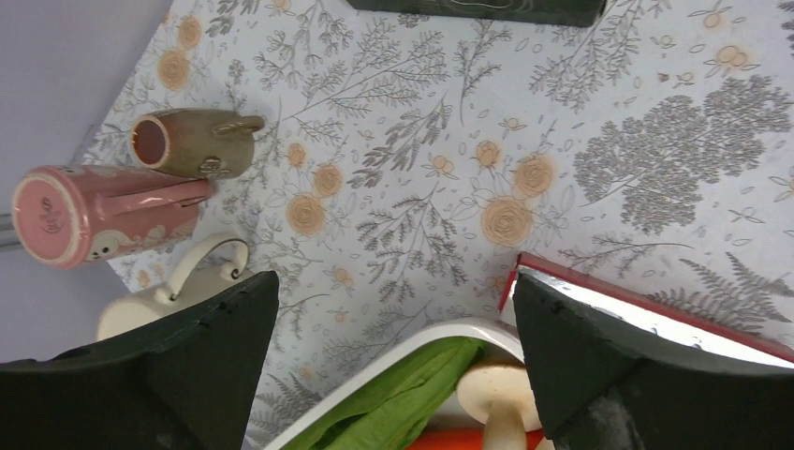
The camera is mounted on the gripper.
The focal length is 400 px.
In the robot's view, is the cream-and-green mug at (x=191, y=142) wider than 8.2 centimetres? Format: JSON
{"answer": false}
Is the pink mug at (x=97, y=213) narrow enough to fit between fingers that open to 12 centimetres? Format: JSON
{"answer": true}
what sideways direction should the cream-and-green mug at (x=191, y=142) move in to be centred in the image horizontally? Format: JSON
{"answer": "right"}
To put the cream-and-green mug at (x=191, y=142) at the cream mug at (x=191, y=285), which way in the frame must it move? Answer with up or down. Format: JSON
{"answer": "down"}
